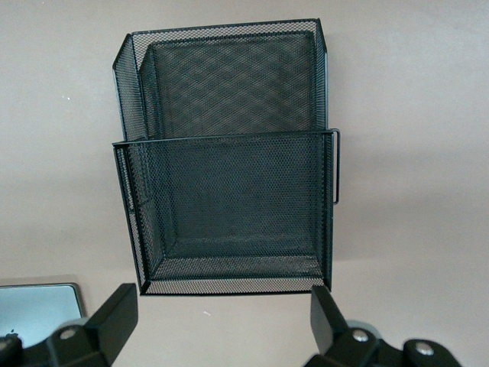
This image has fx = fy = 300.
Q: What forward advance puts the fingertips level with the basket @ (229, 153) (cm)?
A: 32.3 cm
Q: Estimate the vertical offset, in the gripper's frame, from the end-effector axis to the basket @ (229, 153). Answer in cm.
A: 7.3 cm up
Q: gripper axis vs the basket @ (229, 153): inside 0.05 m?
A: no
